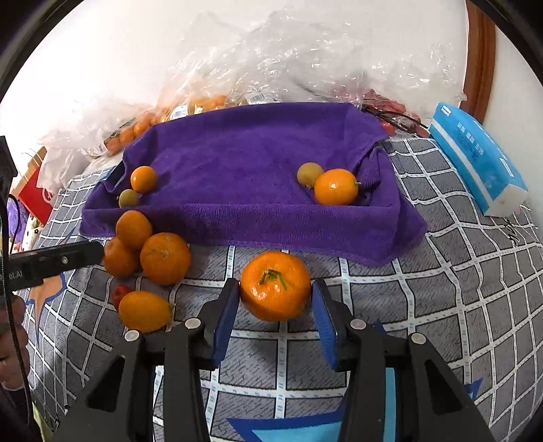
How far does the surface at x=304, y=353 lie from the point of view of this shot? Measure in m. 0.111 m
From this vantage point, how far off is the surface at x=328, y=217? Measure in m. 0.131 m
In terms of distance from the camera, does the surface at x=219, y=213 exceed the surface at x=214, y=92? No
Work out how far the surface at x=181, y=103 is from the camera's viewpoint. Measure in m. 0.325 m
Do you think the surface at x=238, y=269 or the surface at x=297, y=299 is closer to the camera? The surface at x=297, y=299
